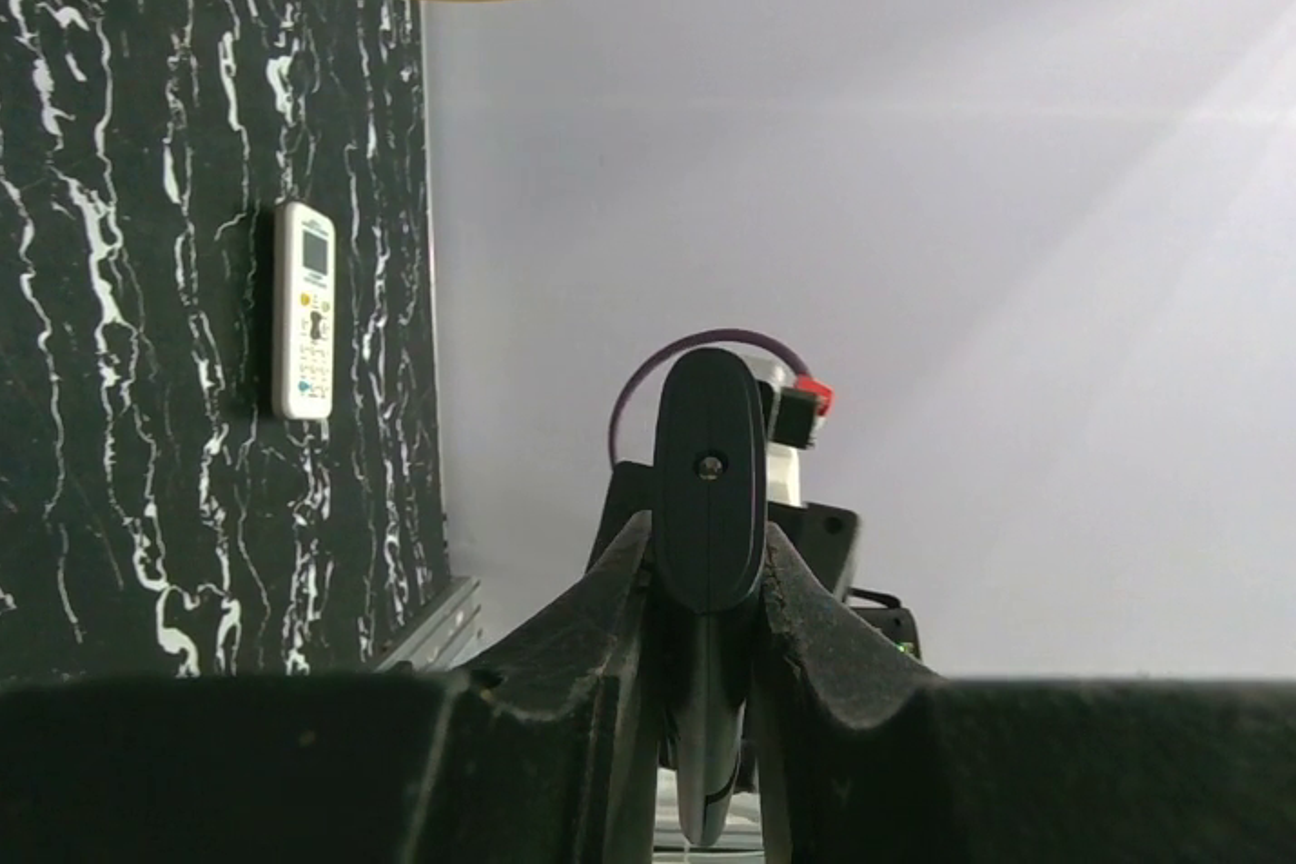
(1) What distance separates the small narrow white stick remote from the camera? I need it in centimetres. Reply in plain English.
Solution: Roughly 47.5 cm.
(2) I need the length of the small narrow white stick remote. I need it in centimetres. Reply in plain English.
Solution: Looks like 13.0 cm.
